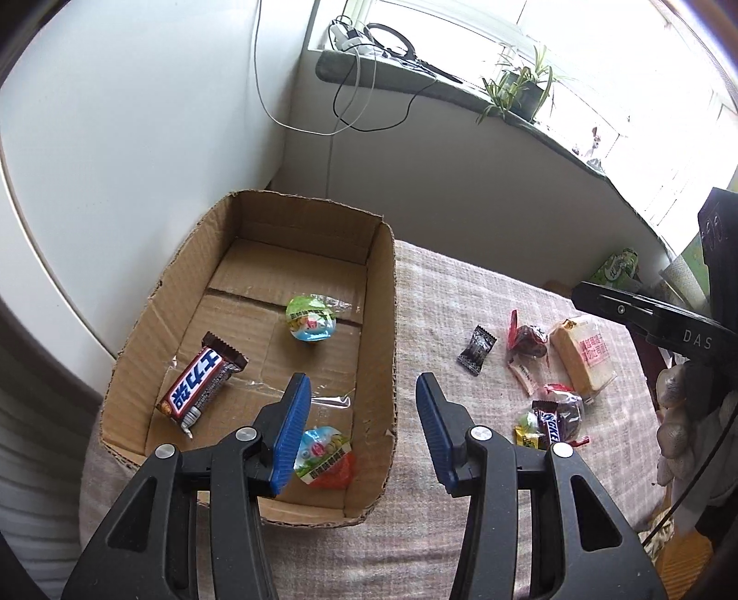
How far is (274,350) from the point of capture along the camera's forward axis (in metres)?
0.22

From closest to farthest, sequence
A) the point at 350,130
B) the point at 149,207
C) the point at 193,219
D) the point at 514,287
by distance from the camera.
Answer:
the point at 149,207 < the point at 193,219 < the point at 514,287 < the point at 350,130

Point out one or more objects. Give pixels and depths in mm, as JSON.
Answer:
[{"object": "cardboard box", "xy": [383, 323], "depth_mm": 213}]

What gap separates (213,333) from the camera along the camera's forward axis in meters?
0.22

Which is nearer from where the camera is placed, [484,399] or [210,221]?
[210,221]

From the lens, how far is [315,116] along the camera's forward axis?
0.54m

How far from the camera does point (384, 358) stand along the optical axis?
0.19 meters

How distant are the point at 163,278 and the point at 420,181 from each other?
2.063ft

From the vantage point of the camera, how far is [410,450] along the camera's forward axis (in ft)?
0.66

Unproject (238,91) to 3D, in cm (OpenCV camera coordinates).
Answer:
(-16.9, -29.2, 27.5)

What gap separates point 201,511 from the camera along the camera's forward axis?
0.13m

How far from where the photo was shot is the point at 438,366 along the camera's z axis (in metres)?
0.26

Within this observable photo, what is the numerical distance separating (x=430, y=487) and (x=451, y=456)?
15.7cm

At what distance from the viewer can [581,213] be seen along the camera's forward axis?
0.64m

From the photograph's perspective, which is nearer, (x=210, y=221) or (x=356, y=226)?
(x=210, y=221)

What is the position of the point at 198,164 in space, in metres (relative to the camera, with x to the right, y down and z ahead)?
(-0.196, -0.169, 0.264)

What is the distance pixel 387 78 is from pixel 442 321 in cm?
52.9

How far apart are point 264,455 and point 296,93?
682 mm
